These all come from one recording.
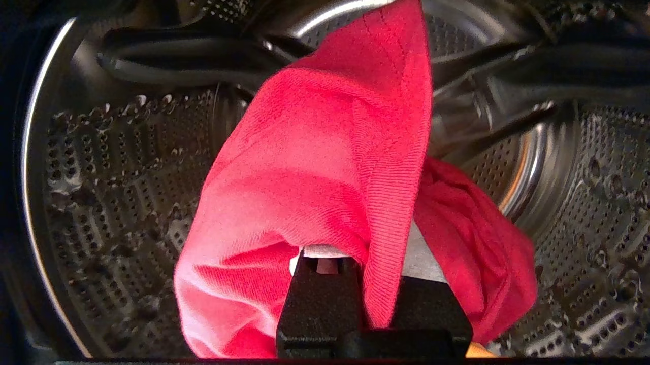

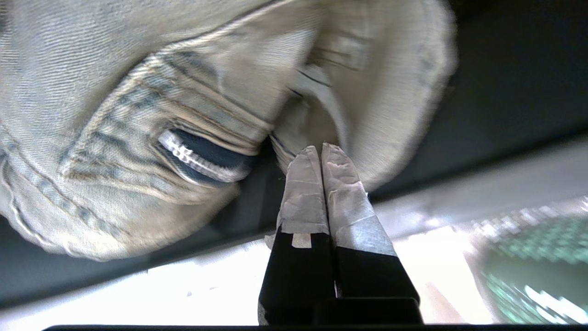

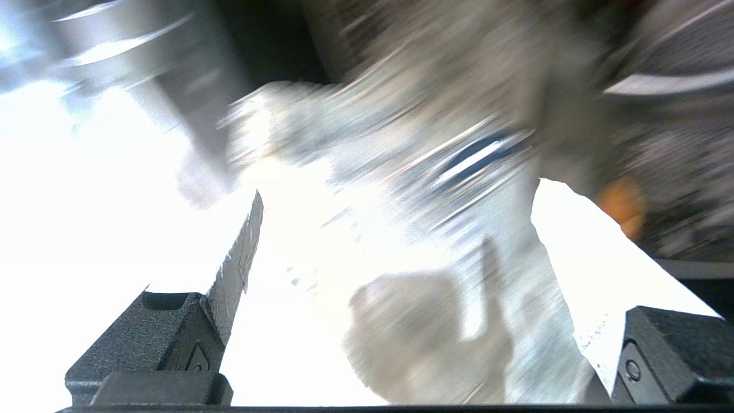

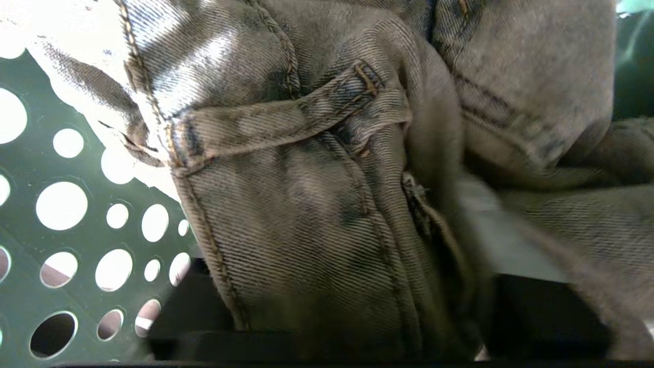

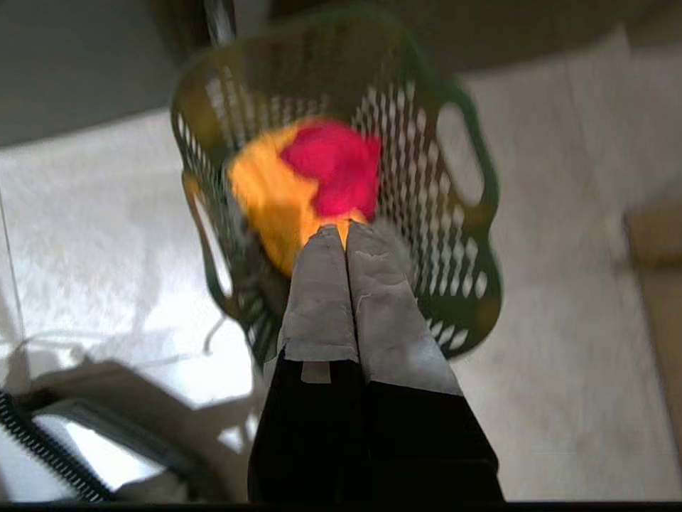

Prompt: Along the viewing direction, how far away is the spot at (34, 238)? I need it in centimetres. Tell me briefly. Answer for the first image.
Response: Roughly 23.4 cm.

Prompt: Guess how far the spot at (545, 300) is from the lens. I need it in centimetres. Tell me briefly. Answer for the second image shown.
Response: Its depth is about 34.8 cm.

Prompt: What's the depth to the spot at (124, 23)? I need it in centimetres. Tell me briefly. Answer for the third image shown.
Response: I'd say 24.7 cm.

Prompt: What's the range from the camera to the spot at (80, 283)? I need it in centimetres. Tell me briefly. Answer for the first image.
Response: Approximately 26.4 cm.

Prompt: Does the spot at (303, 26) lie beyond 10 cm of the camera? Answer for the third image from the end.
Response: Yes.

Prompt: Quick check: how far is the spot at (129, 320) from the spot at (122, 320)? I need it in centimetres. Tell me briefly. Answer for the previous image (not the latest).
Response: Looks like 0.3 cm.

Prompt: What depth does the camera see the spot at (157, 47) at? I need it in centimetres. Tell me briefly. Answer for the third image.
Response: It's 26.6 cm away.

